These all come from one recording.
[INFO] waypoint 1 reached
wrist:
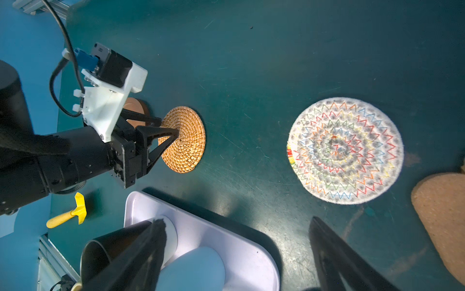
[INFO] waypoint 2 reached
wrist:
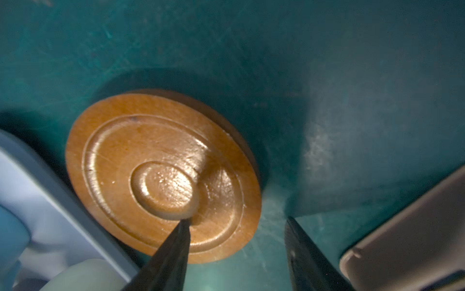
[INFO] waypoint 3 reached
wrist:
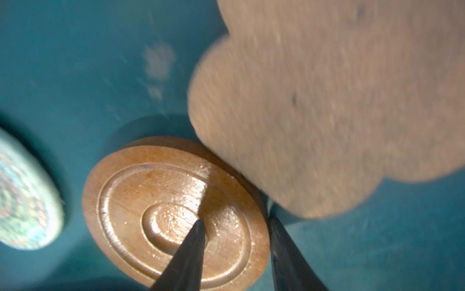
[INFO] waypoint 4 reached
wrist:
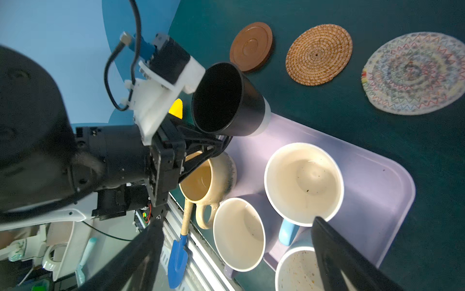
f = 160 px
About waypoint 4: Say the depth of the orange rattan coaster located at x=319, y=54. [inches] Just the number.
11.4
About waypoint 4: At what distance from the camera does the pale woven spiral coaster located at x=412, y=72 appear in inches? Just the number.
8.6
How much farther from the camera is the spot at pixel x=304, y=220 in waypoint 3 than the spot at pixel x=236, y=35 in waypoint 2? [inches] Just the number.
1.0
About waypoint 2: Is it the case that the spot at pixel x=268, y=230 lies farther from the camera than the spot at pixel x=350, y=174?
Yep.
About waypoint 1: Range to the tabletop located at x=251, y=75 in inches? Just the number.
9.0
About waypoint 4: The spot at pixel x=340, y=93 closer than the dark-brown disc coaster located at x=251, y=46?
Yep.
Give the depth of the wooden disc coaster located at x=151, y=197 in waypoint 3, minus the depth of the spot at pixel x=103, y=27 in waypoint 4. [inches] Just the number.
-16.2
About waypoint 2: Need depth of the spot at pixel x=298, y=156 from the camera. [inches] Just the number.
3.3
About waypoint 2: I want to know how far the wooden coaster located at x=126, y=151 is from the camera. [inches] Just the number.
3.4
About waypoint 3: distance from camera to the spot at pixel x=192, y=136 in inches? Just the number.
3.2
